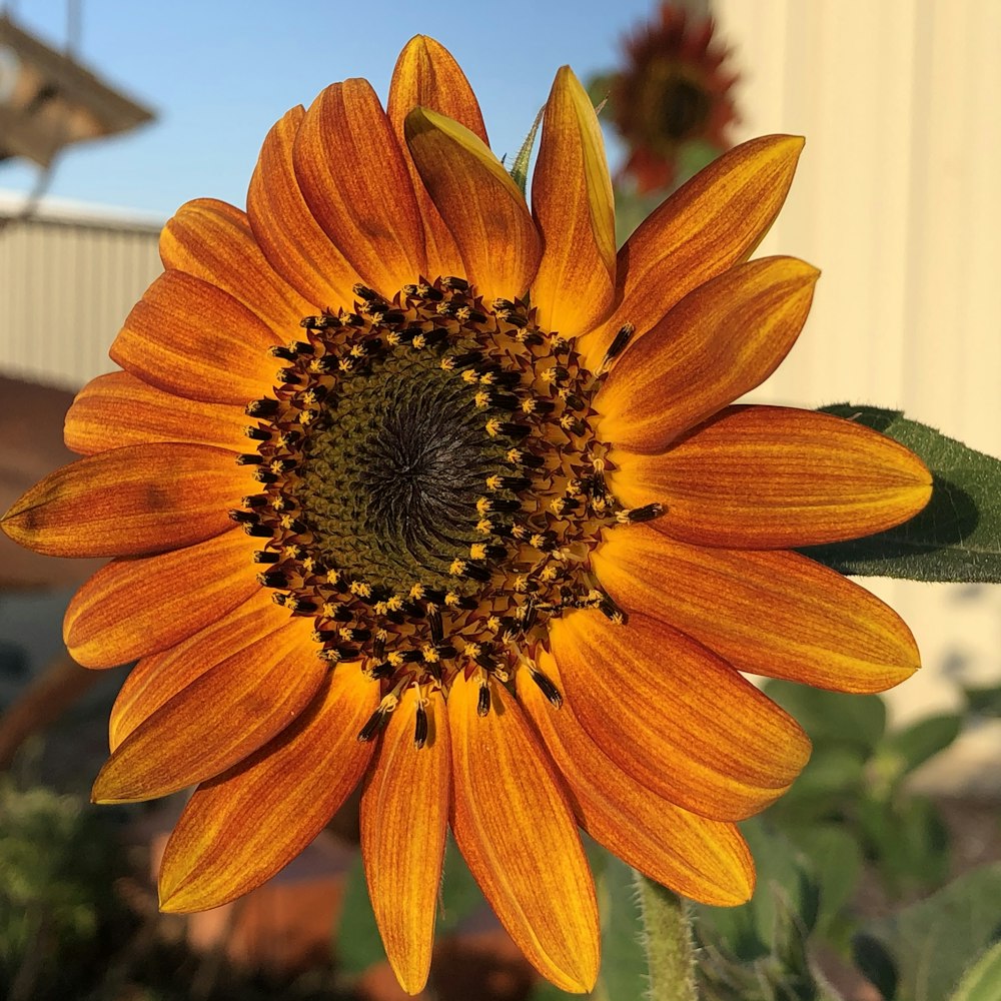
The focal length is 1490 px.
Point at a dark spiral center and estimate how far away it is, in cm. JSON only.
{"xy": [398, 472], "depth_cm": 23.8}
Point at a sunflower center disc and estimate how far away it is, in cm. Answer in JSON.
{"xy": [428, 482], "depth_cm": 23.7}
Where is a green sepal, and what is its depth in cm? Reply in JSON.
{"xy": [526, 154], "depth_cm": 22.4}
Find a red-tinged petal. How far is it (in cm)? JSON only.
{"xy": [739, 597], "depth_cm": 20.3}
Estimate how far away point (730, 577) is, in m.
0.204
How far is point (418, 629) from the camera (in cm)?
24.1
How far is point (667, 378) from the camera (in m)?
0.207
